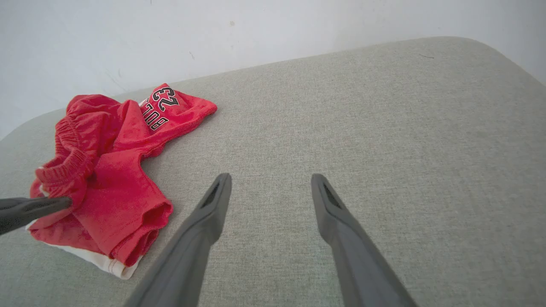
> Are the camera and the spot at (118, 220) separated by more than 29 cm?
No
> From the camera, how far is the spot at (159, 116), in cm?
28.0 cm
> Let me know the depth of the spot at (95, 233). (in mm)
188 mm
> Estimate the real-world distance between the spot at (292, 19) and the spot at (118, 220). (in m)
0.473 m
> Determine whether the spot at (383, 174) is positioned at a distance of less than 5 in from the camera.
No
